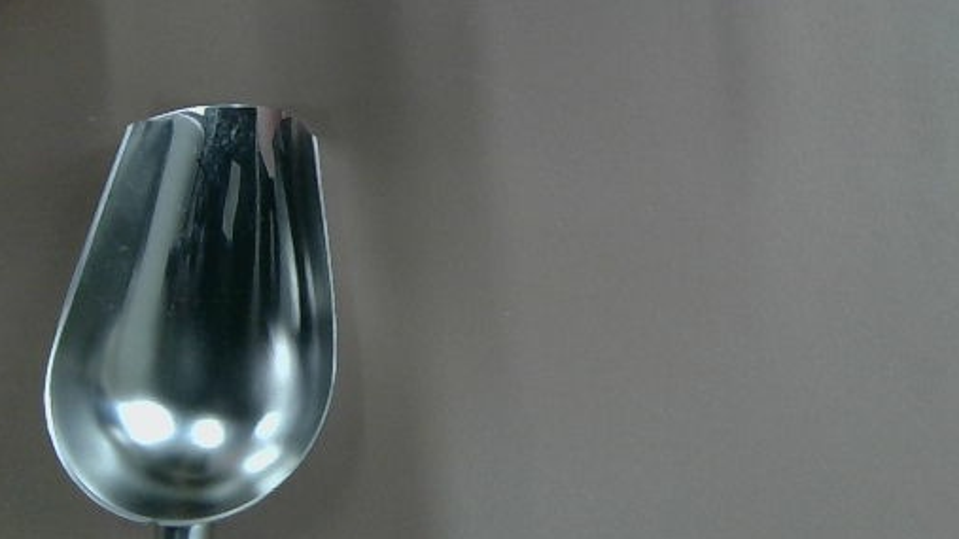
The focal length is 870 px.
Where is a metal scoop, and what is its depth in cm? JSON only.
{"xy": [191, 365], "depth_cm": 28.8}
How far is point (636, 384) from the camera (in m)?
0.33
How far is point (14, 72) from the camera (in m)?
0.33
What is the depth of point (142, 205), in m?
0.30
